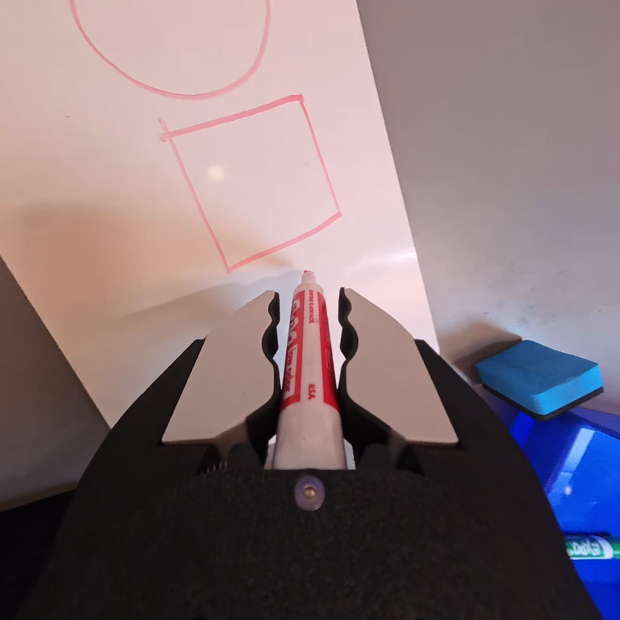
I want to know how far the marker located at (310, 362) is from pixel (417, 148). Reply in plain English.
As the crow flies, the marker located at (310, 362) to pixel (417, 148) is 15.9cm.
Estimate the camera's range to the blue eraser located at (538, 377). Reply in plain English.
The depth of the blue eraser located at (538, 377) is 16.7cm.
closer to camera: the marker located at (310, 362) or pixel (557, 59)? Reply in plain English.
Weighing the marker located at (310, 362) against pixel (557, 59) for camera distance, the nearer is the marker located at (310, 362).
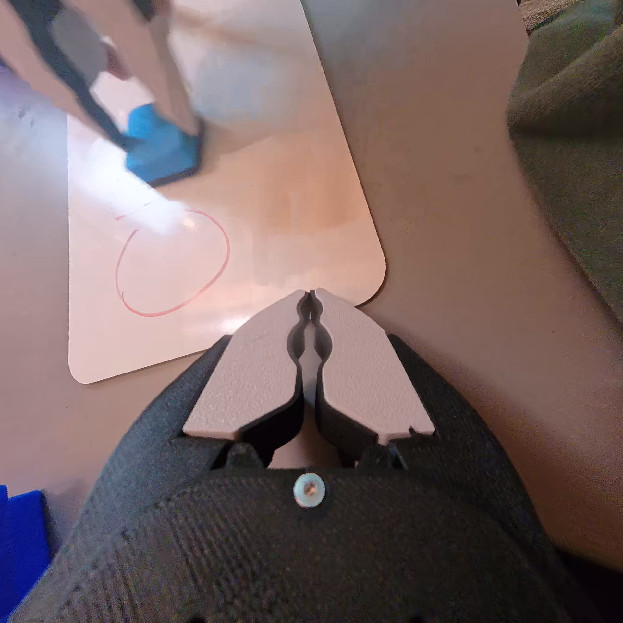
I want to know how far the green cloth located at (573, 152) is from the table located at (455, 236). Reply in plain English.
As the crow flies, the green cloth located at (573, 152) to the table located at (455, 236) is 6.1cm.
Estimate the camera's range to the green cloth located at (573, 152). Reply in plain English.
The depth of the green cloth located at (573, 152) is 12.2cm.
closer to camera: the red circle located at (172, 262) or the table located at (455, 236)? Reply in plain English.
Weighing the red circle located at (172, 262) against the table located at (455, 236) for camera distance, the nearer is the table.
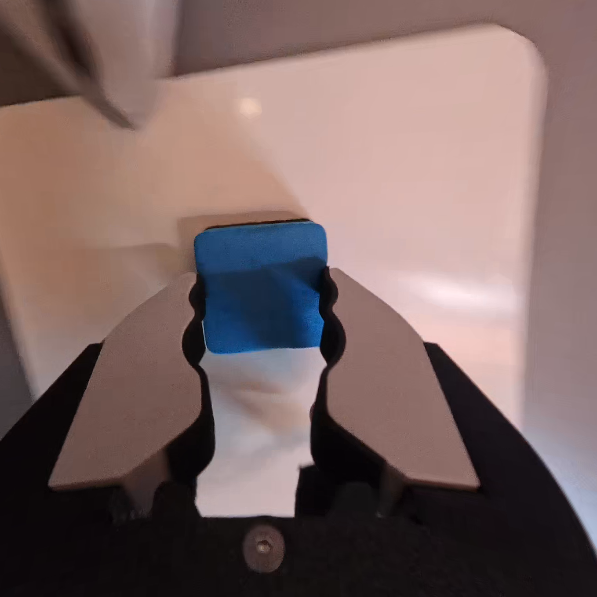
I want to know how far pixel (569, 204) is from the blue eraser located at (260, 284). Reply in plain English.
As the crow flies, pixel (569, 204) to the blue eraser located at (260, 284) is 13.3cm.
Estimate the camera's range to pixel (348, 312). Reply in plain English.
The depth of pixel (348, 312) is 10.6cm.
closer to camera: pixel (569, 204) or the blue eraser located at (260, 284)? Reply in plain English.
Weighing pixel (569, 204) against the blue eraser located at (260, 284) for camera distance, the nearer is the blue eraser located at (260, 284).
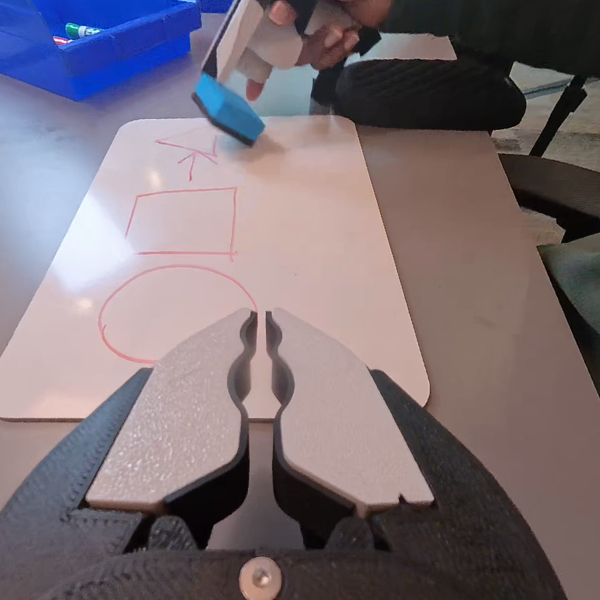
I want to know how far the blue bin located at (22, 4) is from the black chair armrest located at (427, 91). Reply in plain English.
As the crow flies, the blue bin located at (22, 4) to the black chair armrest located at (427, 91) is 38.4cm.
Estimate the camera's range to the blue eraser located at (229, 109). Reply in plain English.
The depth of the blue eraser located at (229, 109) is 31.5cm.
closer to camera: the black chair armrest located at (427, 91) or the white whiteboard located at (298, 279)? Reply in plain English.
Weighing the black chair armrest located at (427, 91) against the white whiteboard located at (298, 279) for camera distance, the nearer is the white whiteboard.
